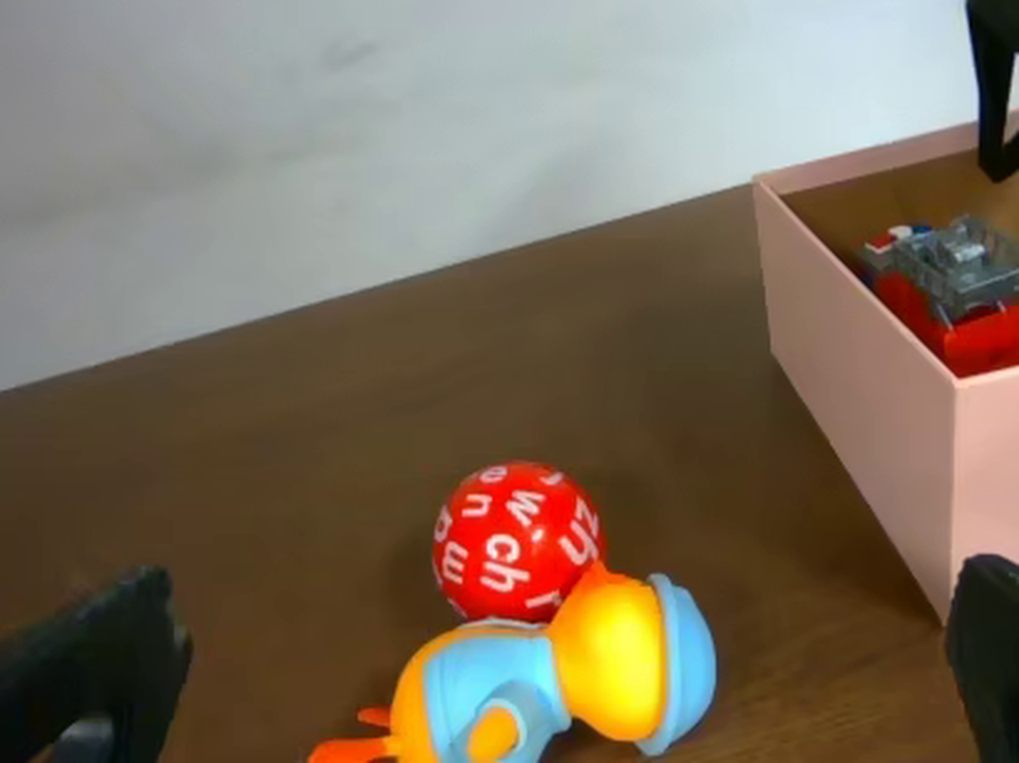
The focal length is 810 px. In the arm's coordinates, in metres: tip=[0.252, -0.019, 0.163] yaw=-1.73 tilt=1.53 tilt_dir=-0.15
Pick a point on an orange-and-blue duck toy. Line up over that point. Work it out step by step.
Orange-and-blue duck toy: at (612, 667)
Going straight down, the gripper lands: below the picture
Error right in the picture: about -0.017 m
Error up in the picture: about 0.097 m
Picture right, in the arm's axes = (cos(yaw), sin(yaw)) = (cos(-1.73), sin(-1.73)) = (-0.159, -0.987)
Picture up, in the arm's axes = (-sin(yaw), cos(yaw)) = (0.987, -0.159)
Move = error right * picture right + error up * picture up = -0.017 * (-0.159, -0.987) + 0.097 * (0.987, -0.159) = (0.098, 0.001) m
New position = tip + move = (0.252, -0.019) + (0.098, 0.001) = (0.350, -0.018) m
Length of the move = sqrt(0.098^2 + 0.001^2) = 0.098 m
Lined up to begin with (within 0.02 m)? 0.098 >= 0.02, so no
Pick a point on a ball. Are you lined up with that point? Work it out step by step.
Ball: at (518, 540)
Going straight down, the gripper lands: below the picture
Error right in the picture: about -0.047 m
Error up in the picture: about 0.146 m
Picture right, in the arm's axes = (cos(yaw), sin(yaw)) = (cos(-1.73), sin(-1.73)) = (-0.159, -0.987)
Picture up, in the arm's axes = (-sin(yaw), cos(yaw)) = (0.987, -0.159)
Move = error right * picture right + error up * picture up = -0.047 * (-0.159, -0.987) + 0.146 * (0.987, -0.159) = (0.152, 0.023) m
New position = tip + move = (0.252, -0.019) + (0.152, 0.023) = (0.404, 0.004) m
Length of the move = sqrt(0.152^2 + 0.023^2) = 0.154 m
Lined up (within 0.02 m)? 0.154 >= 0.02, so no
